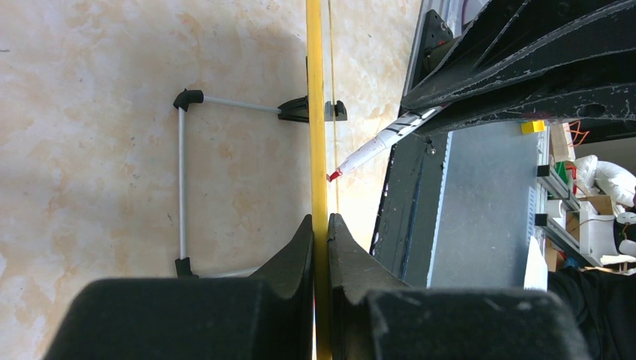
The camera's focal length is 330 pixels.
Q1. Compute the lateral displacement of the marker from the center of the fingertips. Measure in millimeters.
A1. right 47 millimeters

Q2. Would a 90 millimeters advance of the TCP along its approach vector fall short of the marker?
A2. no

